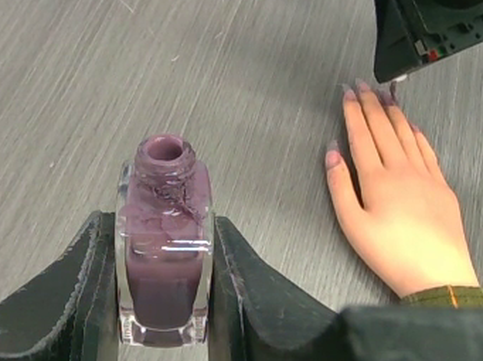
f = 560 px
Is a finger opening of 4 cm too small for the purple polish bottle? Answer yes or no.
No

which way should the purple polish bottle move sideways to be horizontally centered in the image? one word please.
Right

